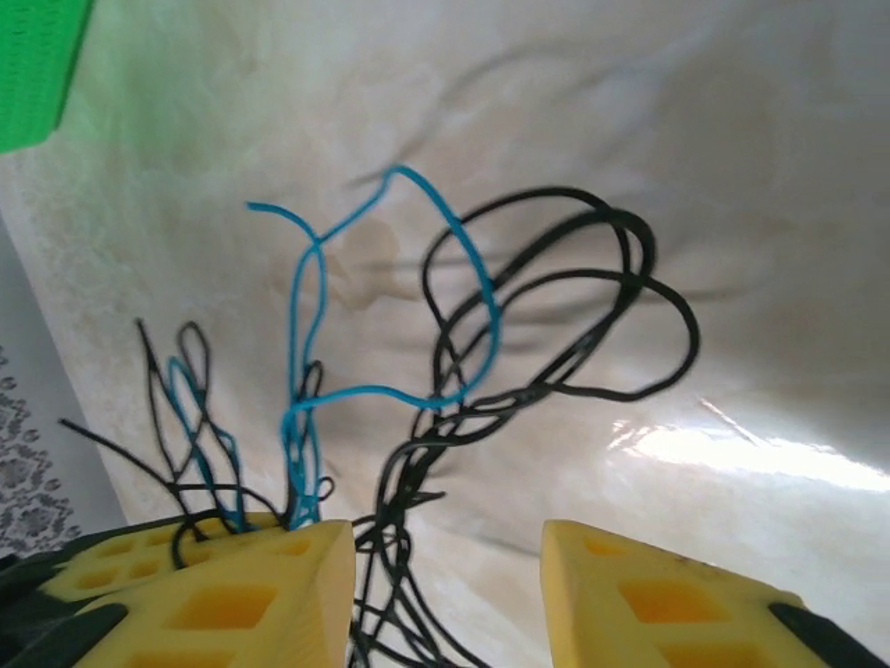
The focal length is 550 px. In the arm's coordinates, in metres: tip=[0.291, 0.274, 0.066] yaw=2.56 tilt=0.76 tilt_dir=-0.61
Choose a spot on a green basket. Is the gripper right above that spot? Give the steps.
Green basket: pixel (42, 31)
Spot straight below the gripper: (605, 418)
Offset right in the picture ≈ -0.254 m
Offset up in the picture ≈ 0.094 m
Picture right, in the arm's axes = (cos(yaw), sin(yaw)) = (cos(2.56), sin(2.56)) = (-0.836, 0.549)
Picture up, in the arm's axes = (-sin(yaw), cos(yaw)) = (-0.549, -0.836)
Move = offset right × picture right + offset up × picture up = -0.254 × (-0.836, 0.549) + 0.094 × (-0.549, -0.836) = (0.161, -0.218) m
New position = tip + move = (0.291, 0.274) + (0.161, -0.218) = (0.452, 0.056) m
Length of the move = √(0.161² + (-0.218)²) = 0.271 m
Lined up (within 0.02 m)? 0.271 ≥ 0.02, so no
